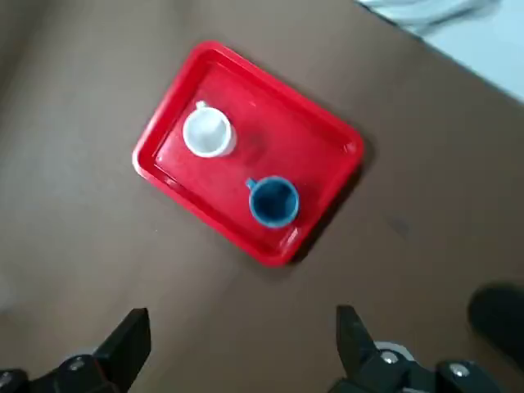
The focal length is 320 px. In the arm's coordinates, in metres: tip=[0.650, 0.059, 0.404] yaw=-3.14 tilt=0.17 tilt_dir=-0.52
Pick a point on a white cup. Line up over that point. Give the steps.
White cup: pixel (207, 134)
Where the gripper would land: (292, 222)
Gap right in the picture ≈ -0.133 m
Gap up in the picture ≈ 0.145 m
Picture right, in the arm's axes = (cos(yaw), sin(yaw)) = (cos(-3.14), sin(-3.14)) = (-1.000, -0.002)
Picture up, in the arm's axes = (-sin(yaw), cos(yaw)) = (0.002, -1.000)
Move = gap right × picture right + gap up × picture up = -0.133 × (-1.000, -0.002) + 0.145 × (0.002, -1.000) = (0.133, -0.145) m
Goal = tip + move = (0.650, 0.059) + (0.133, -0.145) = (0.783, -0.086) m
Length of the move = √(0.133² + (-0.145)²) = 0.197 m
Lined up before moving (within 0.02 m)? 0.197 ≥ 0.02, so no
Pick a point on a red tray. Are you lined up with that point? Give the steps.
Red tray: pixel (323, 135)
Where the gripper would land: (292, 222)
Gap right in the picture ≈ 0.053 m
Gap up in the picture ≈ 0.147 m
Picture right, in the arm's axes = (cos(yaw), sin(yaw)) = (cos(-3.14), sin(-3.14)) = (-1.000, -0.002)
Picture up, in the arm's axes = (-sin(yaw), cos(yaw)) = (0.002, -1.000)
Move = gap right × picture right + gap up × picture up = 0.053 × (-1.000, -0.002) + 0.147 × (0.002, -1.000) = (-0.053, -0.147) m
Goal = tip + move = (0.650, 0.059) + (-0.053, -0.147) = (0.597, -0.088) m
Length of the move = √((-0.053)² + (-0.147)²) = 0.156 m
Lined up (within 0.02 m)? 0.156 ≥ 0.02, so no
